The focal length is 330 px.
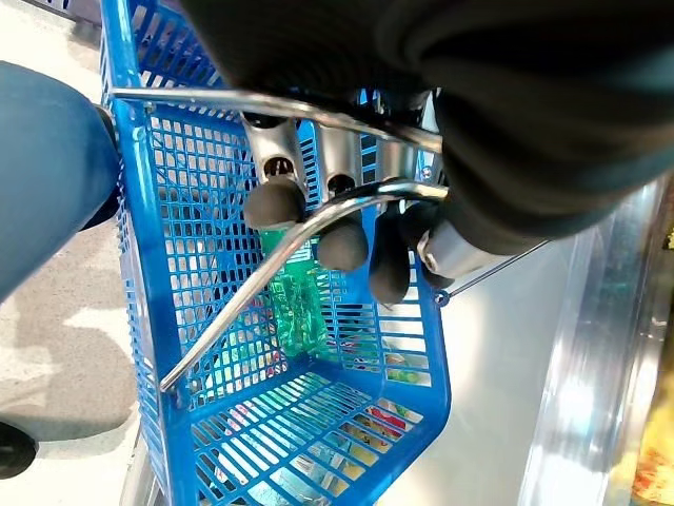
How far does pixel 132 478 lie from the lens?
594 mm

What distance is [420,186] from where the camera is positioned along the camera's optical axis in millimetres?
110

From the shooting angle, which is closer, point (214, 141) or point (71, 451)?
point (214, 141)

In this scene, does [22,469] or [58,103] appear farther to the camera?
[22,469]

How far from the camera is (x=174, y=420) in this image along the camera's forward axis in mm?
212

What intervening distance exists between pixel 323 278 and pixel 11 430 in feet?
2.219

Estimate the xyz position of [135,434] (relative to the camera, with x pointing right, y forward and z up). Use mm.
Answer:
(-469, 737, -364)

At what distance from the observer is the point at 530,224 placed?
0.236 feet

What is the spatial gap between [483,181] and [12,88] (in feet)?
0.675

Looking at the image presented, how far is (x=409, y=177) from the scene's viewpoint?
0.128 m

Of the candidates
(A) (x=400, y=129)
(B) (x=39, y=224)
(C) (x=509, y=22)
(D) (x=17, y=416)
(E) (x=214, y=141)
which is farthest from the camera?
(D) (x=17, y=416)

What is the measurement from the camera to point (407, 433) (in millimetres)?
310

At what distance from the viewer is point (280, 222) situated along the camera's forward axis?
0.370 feet

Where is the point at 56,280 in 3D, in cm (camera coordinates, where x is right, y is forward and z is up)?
(-52.9, 60.4, -1.7)

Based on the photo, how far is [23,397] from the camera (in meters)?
0.606

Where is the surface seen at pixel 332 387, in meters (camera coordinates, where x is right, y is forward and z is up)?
(-0.016, 0.411, -0.145)

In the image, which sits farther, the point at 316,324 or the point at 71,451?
the point at 71,451

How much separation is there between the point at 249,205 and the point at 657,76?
10.4cm

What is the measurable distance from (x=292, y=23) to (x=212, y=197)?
0.348 metres

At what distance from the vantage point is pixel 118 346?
26.84 inches

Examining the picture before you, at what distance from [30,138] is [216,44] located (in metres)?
0.139

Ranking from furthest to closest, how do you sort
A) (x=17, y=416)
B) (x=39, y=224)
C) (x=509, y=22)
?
(x=17, y=416), (x=39, y=224), (x=509, y=22)

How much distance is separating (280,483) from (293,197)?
252 mm
